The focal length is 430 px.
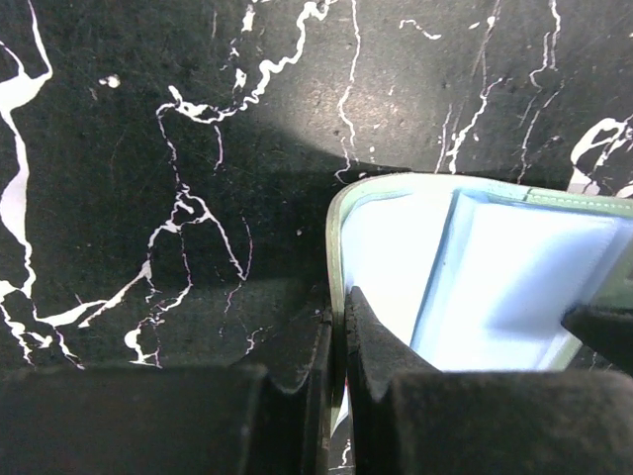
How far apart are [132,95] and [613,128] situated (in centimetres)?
16.3

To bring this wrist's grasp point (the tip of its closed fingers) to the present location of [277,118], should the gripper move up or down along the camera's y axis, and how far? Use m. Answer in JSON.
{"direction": "up", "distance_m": 0.054}

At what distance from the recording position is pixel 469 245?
155 millimetres

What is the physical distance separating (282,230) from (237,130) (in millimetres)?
38

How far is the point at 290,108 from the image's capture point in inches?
4.91

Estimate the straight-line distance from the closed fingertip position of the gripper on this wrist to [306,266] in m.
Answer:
0.02

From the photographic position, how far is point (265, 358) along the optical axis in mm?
83

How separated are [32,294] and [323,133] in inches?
4.19

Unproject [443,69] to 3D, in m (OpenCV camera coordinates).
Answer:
(0.039, -0.051, 0.127)

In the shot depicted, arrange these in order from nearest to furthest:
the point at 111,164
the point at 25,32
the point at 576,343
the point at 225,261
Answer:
1. the point at 25,32
2. the point at 111,164
3. the point at 225,261
4. the point at 576,343

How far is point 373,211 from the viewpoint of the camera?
0.15 m

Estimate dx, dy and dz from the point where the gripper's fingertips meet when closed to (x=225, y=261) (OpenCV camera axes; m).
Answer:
(-0.039, -0.011, 0.001)

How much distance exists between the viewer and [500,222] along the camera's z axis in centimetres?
15.0

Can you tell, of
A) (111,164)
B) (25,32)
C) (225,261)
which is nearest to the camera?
(25,32)

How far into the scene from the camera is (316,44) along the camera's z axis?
116 millimetres

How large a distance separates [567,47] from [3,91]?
0.524 feet

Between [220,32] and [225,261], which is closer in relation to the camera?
[220,32]

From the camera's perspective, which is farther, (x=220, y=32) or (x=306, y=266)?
(x=306, y=266)

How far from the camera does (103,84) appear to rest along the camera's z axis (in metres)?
0.11

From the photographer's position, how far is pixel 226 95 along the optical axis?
0.393 ft

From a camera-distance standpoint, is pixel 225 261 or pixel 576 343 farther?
pixel 576 343

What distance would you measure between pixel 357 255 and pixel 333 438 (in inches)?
4.83

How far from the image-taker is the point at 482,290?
0.17 meters

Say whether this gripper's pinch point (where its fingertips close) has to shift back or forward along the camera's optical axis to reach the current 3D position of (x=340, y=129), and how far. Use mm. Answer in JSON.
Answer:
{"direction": "back", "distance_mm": 18}

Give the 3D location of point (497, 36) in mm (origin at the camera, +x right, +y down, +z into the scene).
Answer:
(54, -60, 124)

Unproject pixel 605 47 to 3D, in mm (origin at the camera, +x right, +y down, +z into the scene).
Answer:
(95, -62, 133)

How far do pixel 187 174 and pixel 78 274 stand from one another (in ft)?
0.16
